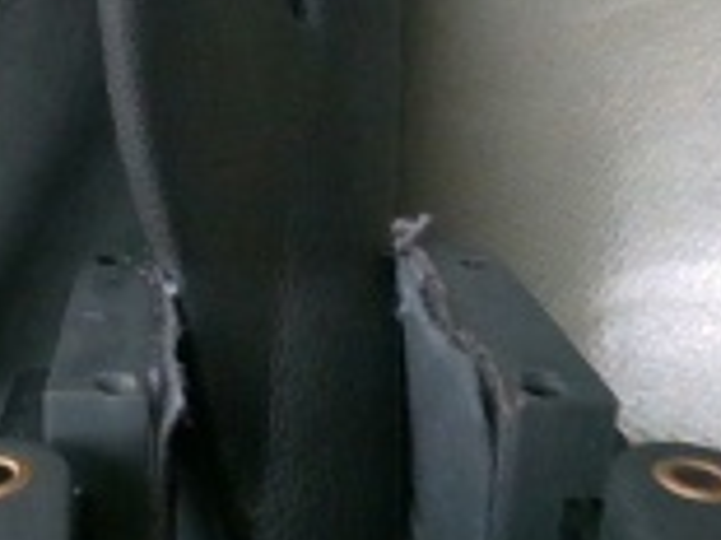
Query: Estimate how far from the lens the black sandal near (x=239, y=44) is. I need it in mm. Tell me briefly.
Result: Relative to the camera, the black sandal near (x=239, y=44) sits at a depth of 103 millimetres.
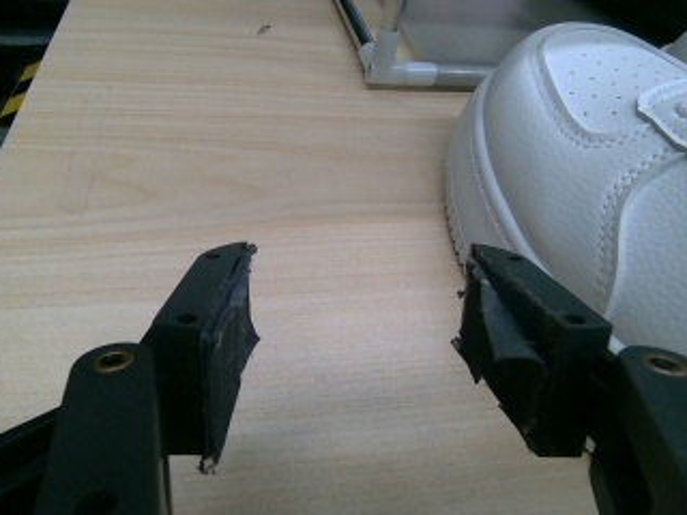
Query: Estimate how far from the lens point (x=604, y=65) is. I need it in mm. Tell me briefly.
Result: Relative to the camera, point (x=604, y=65) sits at a depth of 159 millimetres.
